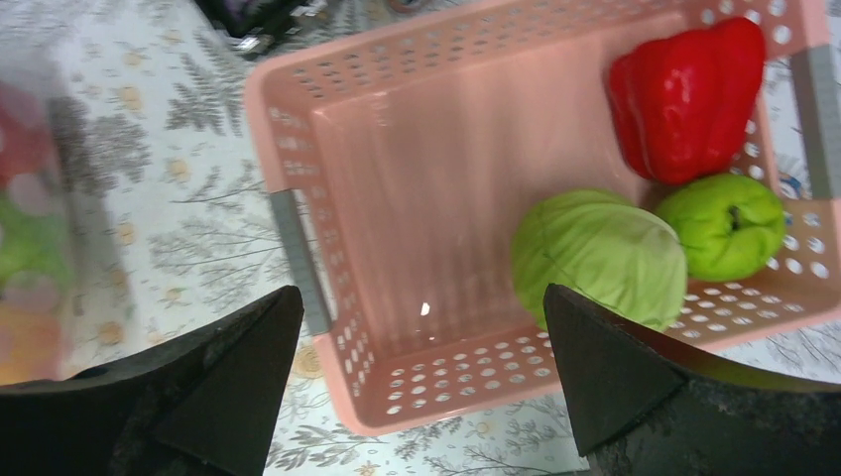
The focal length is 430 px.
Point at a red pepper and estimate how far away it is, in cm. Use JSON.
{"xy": [684, 83], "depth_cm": 23.2}
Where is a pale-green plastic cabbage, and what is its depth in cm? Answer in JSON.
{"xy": [594, 245], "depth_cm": 22.1}
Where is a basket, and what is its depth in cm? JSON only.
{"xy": [430, 121], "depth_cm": 29.8}
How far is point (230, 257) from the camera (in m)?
0.313
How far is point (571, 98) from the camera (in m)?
0.296
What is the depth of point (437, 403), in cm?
24.4
